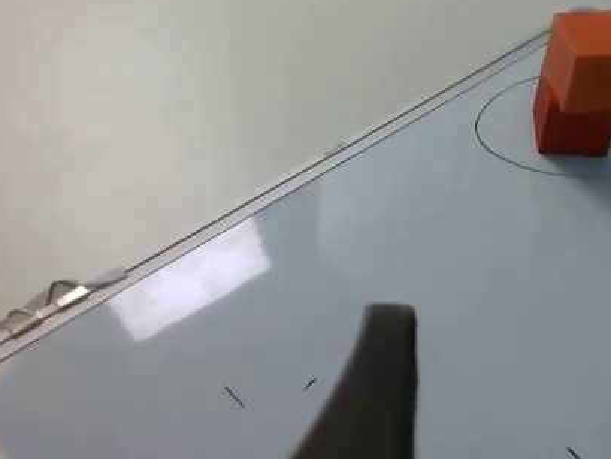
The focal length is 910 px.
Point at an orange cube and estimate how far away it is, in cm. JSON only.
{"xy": [595, 59], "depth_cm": 59.7}
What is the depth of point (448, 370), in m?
0.532
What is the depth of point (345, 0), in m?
0.819
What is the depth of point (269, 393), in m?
0.514
